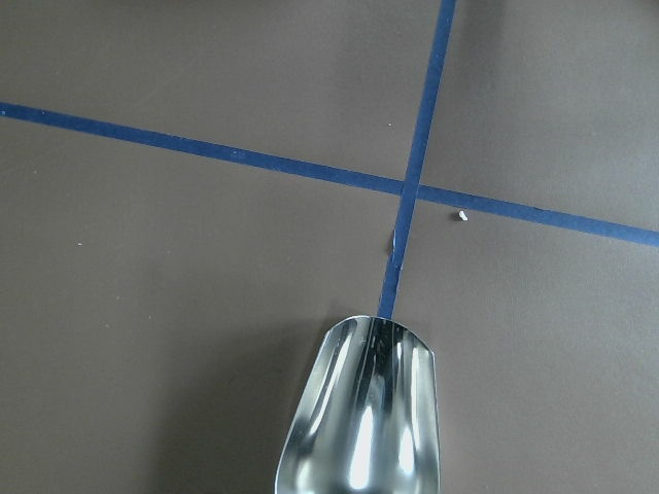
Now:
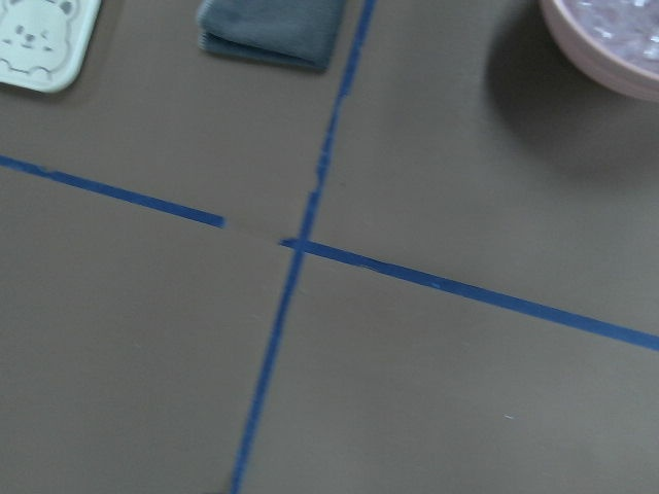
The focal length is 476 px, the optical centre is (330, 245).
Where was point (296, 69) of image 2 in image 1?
out of view
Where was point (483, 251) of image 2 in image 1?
[4, 61]
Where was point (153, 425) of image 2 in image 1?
out of view
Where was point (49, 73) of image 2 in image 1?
out of view
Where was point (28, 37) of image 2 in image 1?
out of view
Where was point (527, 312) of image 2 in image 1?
[48, 122]
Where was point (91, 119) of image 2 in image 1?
out of view
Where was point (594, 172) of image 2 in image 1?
out of view
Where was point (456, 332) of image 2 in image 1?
out of view
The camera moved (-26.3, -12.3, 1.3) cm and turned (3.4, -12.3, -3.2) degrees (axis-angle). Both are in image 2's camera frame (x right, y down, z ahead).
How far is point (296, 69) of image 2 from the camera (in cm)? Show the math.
Same point in image 1: out of view, so can't triangulate
Estimated depth ≈ 41.9 cm
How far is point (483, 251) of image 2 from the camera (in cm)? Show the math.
Same point in image 1: (4, 61)
Lens distortion: small
Without the rotation = (4, 61) rotated by (-3.4, 12.3, 3.2) degrees = (150, 98)
Shift in x = 150 - 483 = -333 px
Pixels from centre = 150 - 330 = -180 px
Depth = (focal length * move right - pixels from centre * move ahead) / shift = (476 * (-26.3) - (-180) * 1.3) / (-333) = (-12518.8 - (-234)) / (-333) = -12284.8 / (-333) = 36.9 cm
